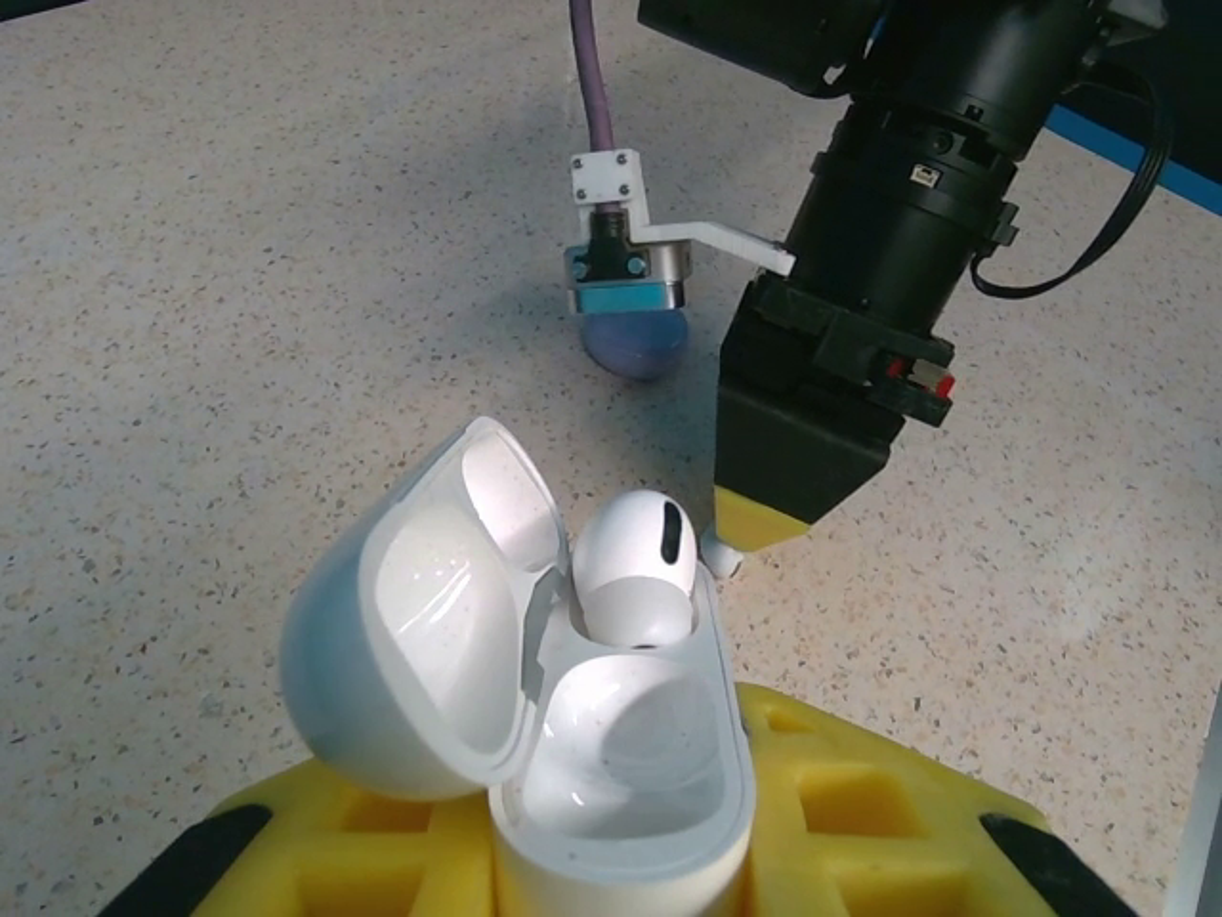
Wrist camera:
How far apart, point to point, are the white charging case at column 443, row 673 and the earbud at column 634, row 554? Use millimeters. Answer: 30 mm
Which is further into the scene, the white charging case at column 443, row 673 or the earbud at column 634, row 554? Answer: the earbud
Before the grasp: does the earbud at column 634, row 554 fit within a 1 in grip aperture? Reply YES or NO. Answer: YES
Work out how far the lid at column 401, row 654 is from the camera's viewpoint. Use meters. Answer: 0.054 m
